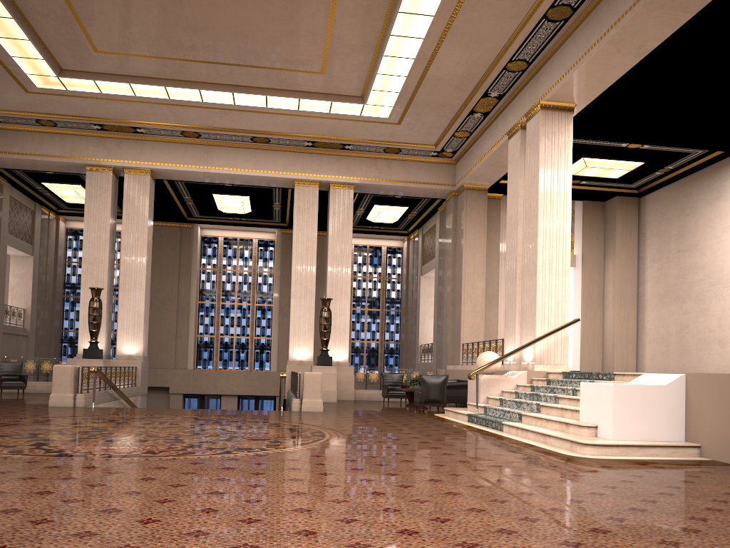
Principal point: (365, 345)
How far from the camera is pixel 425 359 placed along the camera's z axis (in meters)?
22.9

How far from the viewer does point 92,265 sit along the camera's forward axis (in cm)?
1744

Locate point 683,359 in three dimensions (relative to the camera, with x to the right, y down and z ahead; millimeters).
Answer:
(8524, 351, 16819)

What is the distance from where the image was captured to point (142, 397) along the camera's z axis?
17.7 metres

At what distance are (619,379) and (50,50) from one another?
13066mm

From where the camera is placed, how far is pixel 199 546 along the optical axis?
3083 millimetres

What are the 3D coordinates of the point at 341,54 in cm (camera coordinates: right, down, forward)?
(-48, -607, 1310)

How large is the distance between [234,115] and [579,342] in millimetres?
12026

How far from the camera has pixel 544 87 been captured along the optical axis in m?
12.6

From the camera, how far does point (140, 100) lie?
15369 mm

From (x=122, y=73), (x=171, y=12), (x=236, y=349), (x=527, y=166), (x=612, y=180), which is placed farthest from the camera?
(x=236, y=349)

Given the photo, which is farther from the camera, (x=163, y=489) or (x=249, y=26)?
(x=249, y=26)

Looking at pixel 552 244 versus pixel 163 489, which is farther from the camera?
pixel 552 244

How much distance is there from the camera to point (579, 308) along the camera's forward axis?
19468 millimetres

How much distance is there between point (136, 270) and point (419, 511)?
15.5 meters

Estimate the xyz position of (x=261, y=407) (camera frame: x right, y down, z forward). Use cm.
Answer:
(-405, 239, 2471)

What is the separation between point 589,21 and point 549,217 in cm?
348

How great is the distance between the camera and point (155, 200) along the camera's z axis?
828 inches

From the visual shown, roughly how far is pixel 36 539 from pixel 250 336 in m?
22.3

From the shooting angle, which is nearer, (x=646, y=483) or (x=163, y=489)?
(x=163, y=489)

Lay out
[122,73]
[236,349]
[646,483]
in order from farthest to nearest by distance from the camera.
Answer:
[236,349] → [122,73] → [646,483]

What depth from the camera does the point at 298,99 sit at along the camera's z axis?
15069 mm

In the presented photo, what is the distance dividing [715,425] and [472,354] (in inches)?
394
